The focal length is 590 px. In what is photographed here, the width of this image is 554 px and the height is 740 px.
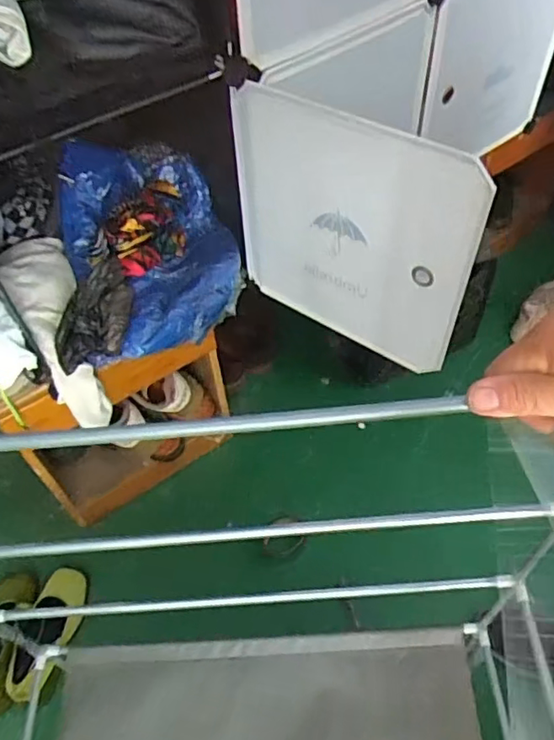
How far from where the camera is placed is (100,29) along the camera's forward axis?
2.180 feet

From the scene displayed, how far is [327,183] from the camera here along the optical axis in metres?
0.747

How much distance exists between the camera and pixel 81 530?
1276 mm

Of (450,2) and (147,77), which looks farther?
(450,2)

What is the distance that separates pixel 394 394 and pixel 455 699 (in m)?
0.884

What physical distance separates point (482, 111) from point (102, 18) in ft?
2.505

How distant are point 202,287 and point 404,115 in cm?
47.8

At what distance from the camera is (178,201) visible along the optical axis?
0.995 metres

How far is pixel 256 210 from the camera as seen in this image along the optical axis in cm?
88.4

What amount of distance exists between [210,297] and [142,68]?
1.072 ft

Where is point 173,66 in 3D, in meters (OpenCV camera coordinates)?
(-0.126, -0.369, 0.711)

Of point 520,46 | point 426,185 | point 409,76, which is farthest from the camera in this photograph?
point 520,46

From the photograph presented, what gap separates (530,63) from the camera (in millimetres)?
1129

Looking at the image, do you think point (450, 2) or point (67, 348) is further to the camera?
point (450, 2)

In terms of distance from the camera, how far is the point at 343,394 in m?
1.513

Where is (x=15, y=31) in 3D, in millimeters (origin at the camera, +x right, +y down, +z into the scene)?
(-264, -341, 591)

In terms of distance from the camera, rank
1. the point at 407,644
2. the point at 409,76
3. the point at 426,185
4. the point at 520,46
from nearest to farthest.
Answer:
1. the point at 426,185
2. the point at 407,644
3. the point at 409,76
4. the point at 520,46

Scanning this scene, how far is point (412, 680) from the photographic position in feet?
2.385

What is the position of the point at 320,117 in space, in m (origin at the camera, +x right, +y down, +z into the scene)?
(0.050, -0.290, 0.673)

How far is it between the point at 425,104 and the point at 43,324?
2.460 feet

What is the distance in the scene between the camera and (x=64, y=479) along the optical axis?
1.211m

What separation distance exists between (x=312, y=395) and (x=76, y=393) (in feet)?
2.505
